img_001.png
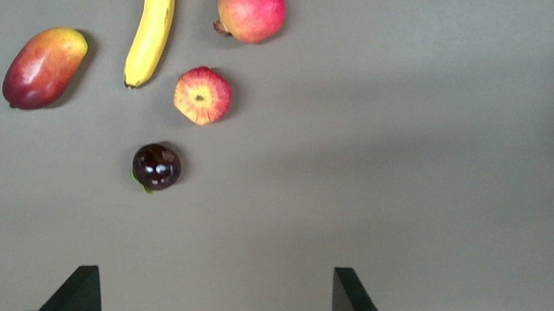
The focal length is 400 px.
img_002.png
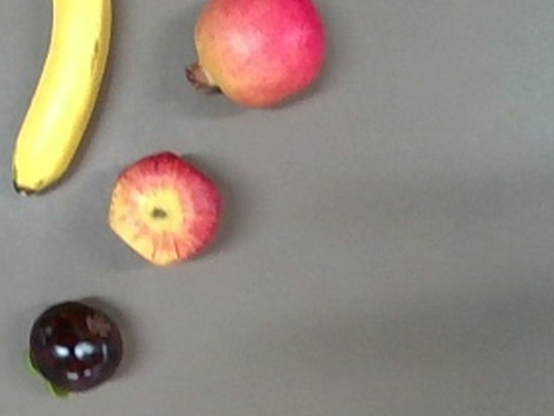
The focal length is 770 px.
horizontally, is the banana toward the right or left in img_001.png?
left

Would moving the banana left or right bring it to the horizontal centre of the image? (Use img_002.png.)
right

